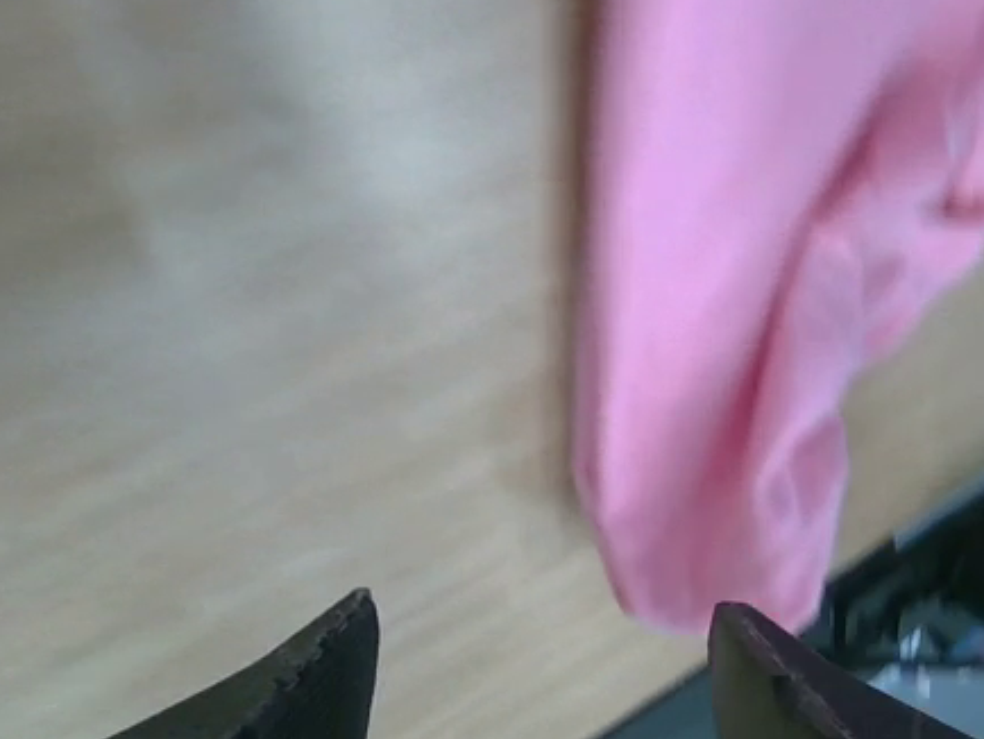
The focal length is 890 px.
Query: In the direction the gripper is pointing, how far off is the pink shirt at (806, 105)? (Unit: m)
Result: 0.168
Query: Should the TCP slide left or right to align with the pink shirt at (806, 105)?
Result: right
